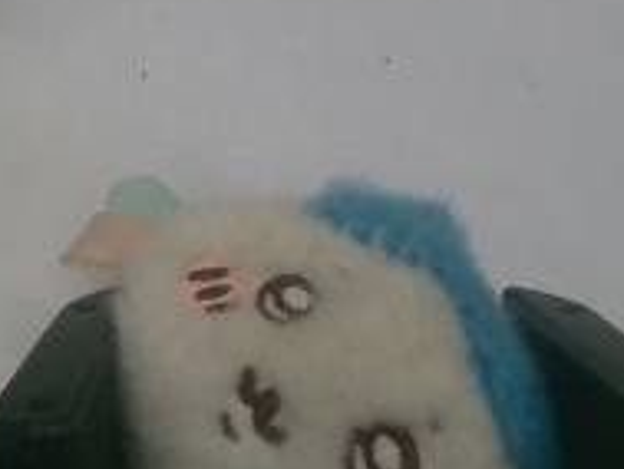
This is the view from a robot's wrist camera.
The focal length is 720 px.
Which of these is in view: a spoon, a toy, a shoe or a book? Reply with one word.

Toy

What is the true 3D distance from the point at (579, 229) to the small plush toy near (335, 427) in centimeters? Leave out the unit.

10.3

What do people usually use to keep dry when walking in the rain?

An umbrella or raincoat

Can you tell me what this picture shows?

A fuzzy cream and blue plush toy with an embroidered face sits between two dark gripper jaws, against a plain pale surface.

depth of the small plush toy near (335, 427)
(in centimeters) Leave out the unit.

6.4

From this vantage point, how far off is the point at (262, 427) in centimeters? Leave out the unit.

6.4

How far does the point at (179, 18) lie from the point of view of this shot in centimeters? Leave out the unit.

17.2

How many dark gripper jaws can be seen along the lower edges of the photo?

Two dark gripper jaws can be seen.

